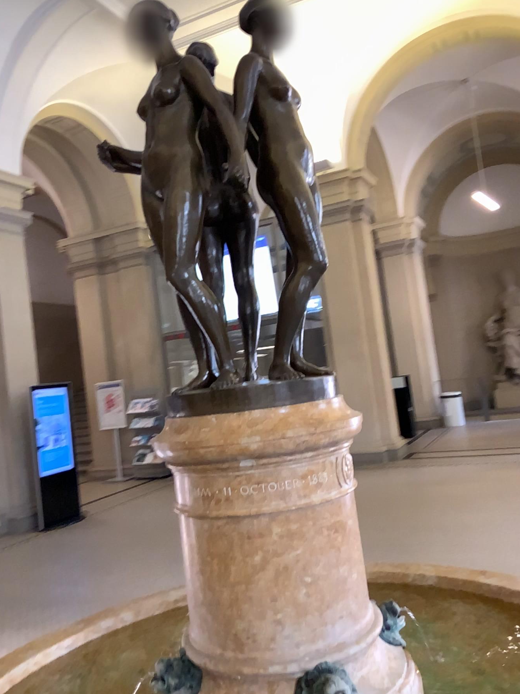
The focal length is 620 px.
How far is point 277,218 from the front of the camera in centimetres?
150

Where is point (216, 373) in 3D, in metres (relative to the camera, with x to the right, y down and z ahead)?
(-0.10, 0.06, 1.48)

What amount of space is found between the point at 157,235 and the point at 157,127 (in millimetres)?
265

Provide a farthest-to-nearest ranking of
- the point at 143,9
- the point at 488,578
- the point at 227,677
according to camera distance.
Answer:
1. the point at 488,578
2. the point at 143,9
3. the point at 227,677

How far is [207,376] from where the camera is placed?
1.49 meters

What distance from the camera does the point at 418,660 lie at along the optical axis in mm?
1823

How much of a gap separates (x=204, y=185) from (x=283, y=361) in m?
0.48

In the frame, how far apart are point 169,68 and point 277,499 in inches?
41.5

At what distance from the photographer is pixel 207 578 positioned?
1.42 m

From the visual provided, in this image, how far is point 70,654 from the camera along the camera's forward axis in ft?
6.77

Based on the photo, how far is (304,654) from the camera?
1.36 meters

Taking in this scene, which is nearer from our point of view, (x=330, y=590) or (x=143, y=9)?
(x=330, y=590)

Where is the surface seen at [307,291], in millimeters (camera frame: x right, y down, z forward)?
(112, -133, 1482)

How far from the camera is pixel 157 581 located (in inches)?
97.7

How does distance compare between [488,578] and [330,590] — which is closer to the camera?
[330,590]

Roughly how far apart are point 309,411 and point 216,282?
0.45m

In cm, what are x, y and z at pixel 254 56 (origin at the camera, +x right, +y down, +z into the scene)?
(-1, -73, 155)

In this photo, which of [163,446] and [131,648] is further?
[131,648]

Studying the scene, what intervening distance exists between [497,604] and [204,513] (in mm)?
1229

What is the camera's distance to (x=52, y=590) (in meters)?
2.42

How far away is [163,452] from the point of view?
1495 millimetres

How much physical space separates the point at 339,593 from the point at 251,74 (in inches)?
49.3

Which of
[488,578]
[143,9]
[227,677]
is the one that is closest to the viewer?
[227,677]
